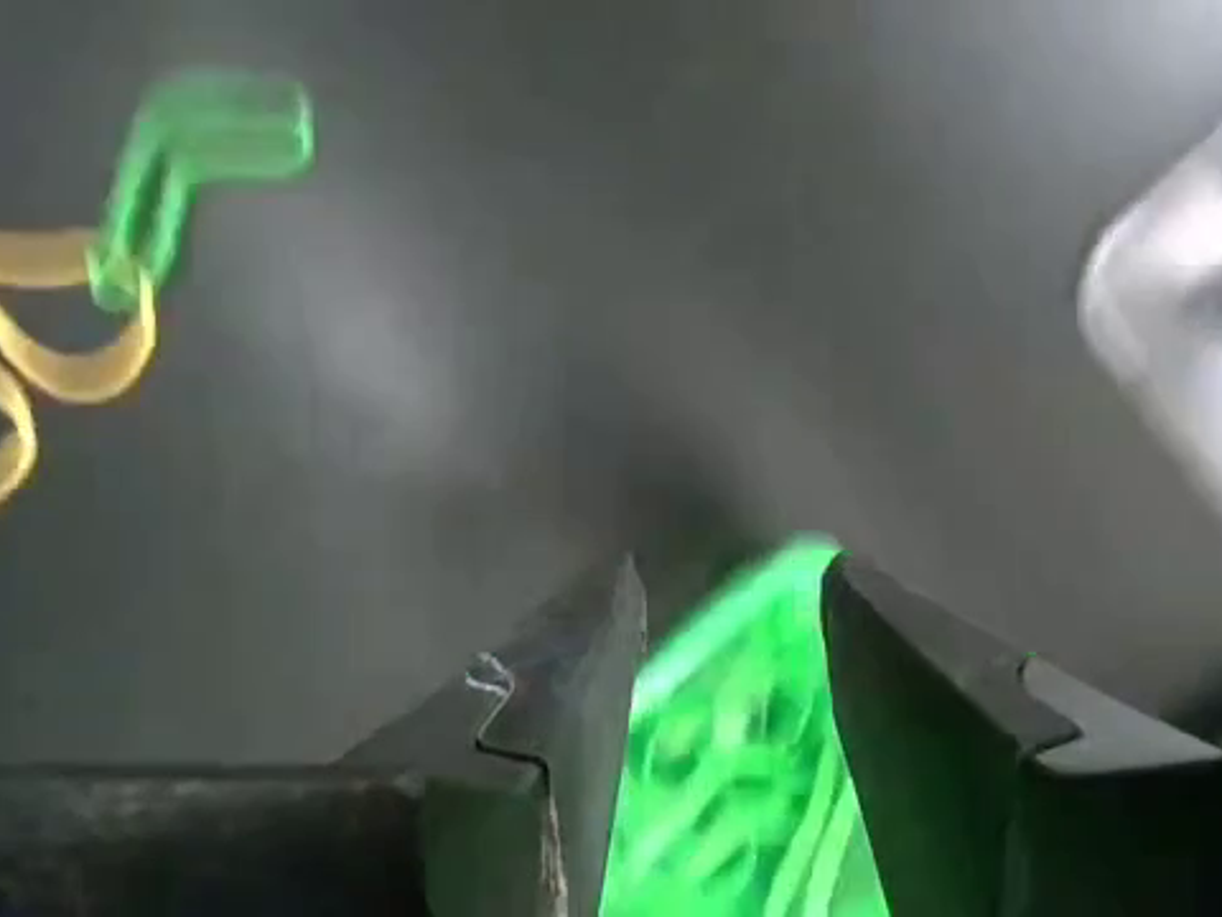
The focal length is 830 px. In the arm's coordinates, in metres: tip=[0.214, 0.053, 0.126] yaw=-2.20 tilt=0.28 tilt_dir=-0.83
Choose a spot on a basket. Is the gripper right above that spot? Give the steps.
Basket: at (731, 701)
Spot straight below the gripper: (674, 480)
Gap right in the image ≈ 0.015 m
Gap up in the image ≈ -0.062 m
Image right, in the arm's axes = (cos(yaw), sin(yaw)) = (cos(-2.20), sin(-2.20)) = (-0.589, -0.808)
Image up, in the arm's axes = (-sin(yaw), cos(yaw)) = (0.808, -0.589)
Move = gap right × image right + gap up × image up = 0.015 × (-0.589, -0.808) + (-0.062) × (0.808, -0.589) = (-0.059, 0.024) m
Target = tip + move = (0.214, 0.053) + (-0.059, 0.024) = (0.155, 0.077) m
Distance to move = √((-0.059)² + 0.024²) = 0.064 m
Lined up (within 0.02 m)? 0.064 ≥ 0.02, so no
